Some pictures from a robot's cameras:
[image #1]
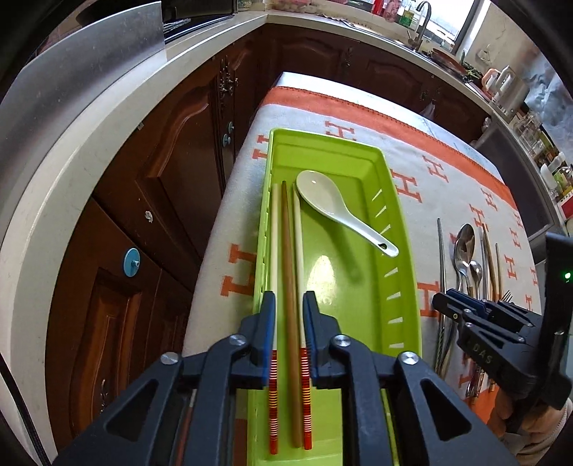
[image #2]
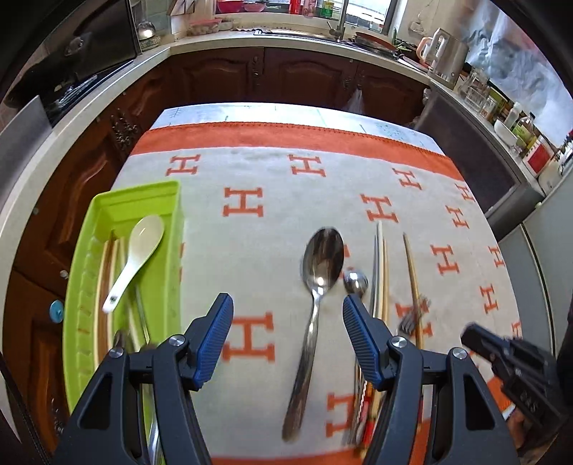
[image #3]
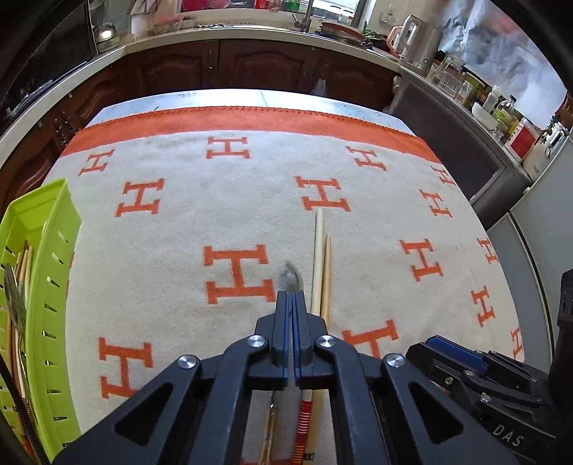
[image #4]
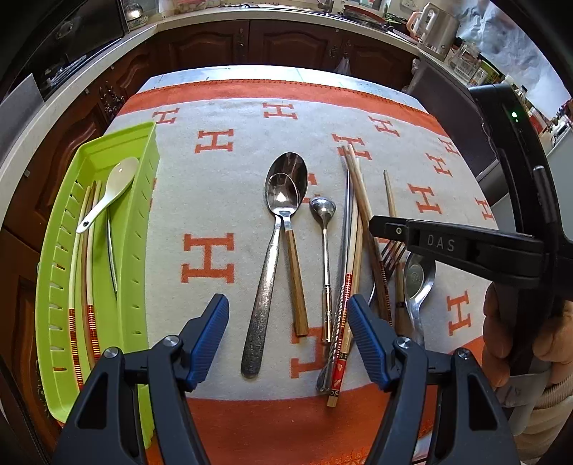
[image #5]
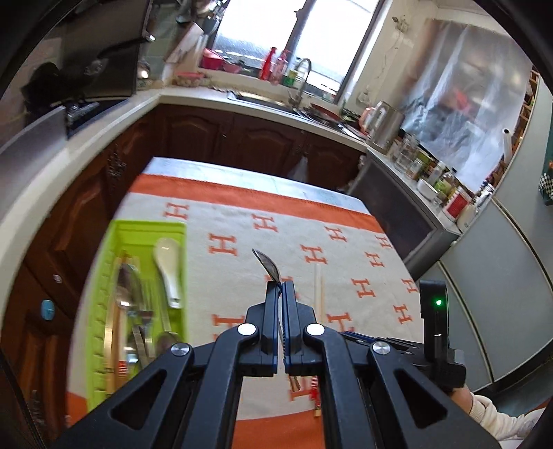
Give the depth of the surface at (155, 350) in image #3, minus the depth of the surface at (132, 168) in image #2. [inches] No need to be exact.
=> -6
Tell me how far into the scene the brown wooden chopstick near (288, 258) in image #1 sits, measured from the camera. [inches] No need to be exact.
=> 7
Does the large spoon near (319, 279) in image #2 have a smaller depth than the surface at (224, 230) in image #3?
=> No
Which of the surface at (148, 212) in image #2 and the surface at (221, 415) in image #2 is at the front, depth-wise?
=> surface at (221, 415) in image #2
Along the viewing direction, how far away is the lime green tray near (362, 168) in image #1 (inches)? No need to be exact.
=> 9
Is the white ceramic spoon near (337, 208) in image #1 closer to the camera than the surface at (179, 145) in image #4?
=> Yes
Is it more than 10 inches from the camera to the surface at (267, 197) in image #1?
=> No
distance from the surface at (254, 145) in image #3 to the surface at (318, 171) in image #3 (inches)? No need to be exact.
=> 3
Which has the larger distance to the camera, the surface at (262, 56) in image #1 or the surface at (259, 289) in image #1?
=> surface at (262, 56) in image #1
